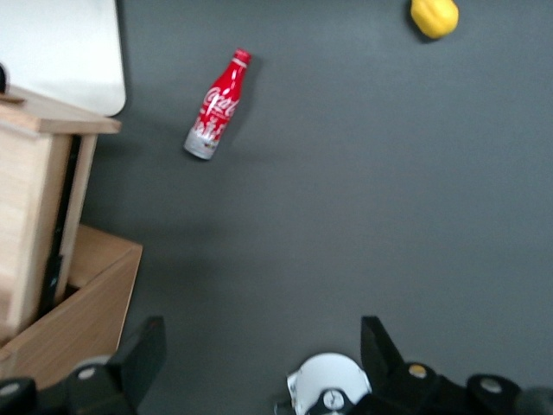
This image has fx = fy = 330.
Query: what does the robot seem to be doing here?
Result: Probably a tabletop pick-and-place job, though the gripper isn't holding anything clear yet.
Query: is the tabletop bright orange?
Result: No, the surface is dark grey.
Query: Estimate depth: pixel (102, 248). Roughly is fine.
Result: Pixel (102, 248) sits about 25 in away.
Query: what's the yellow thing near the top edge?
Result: looks like a lemon
